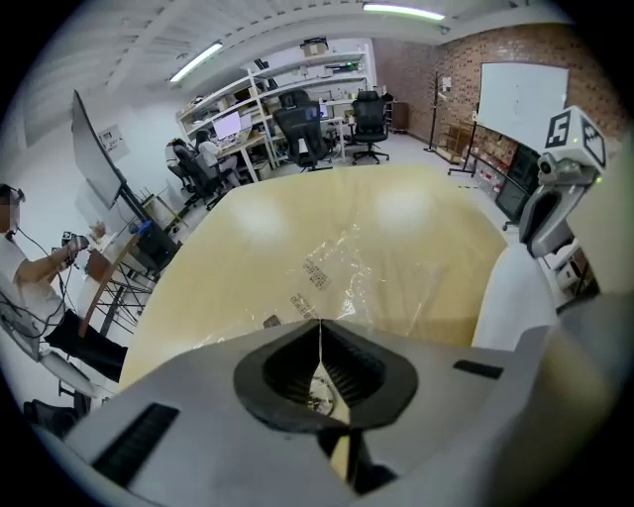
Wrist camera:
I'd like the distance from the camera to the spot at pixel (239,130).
205.9 cm

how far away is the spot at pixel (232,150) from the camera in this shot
180.3 cm

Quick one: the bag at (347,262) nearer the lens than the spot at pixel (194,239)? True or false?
True

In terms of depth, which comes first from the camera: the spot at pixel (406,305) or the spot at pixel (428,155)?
The spot at pixel (406,305)

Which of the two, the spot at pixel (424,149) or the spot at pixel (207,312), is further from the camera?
The spot at pixel (424,149)

